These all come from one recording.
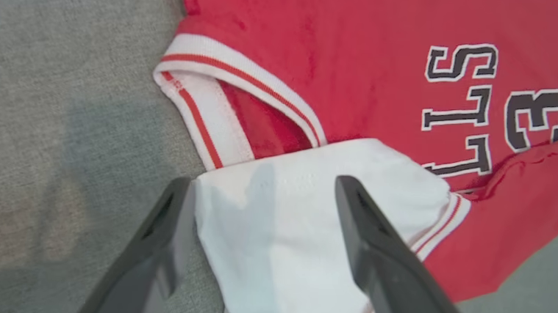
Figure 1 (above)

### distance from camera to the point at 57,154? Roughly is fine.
The depth is 146 mm.

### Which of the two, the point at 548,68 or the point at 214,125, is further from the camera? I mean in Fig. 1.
The point at 548,68 is the more distant one.

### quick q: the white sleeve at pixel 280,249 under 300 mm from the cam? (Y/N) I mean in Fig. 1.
Y.

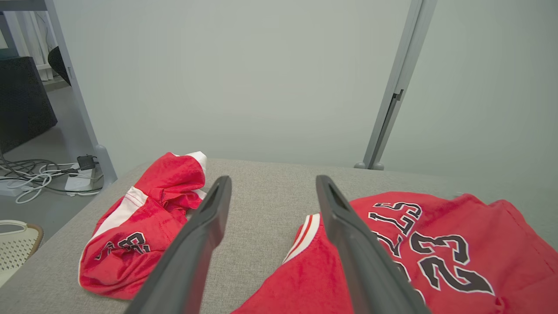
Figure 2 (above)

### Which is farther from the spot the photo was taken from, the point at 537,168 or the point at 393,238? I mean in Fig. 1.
Farther: the point at 537,168

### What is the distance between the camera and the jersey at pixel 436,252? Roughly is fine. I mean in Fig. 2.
Estimated at 259 mm.

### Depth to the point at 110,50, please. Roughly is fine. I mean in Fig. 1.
Approximately 155 mm.

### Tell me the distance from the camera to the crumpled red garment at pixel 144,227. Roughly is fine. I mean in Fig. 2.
229 mm from the camera.

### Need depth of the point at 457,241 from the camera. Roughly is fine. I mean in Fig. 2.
About 276 mm.

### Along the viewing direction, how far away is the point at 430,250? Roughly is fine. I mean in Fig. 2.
Looks like 264 mm.

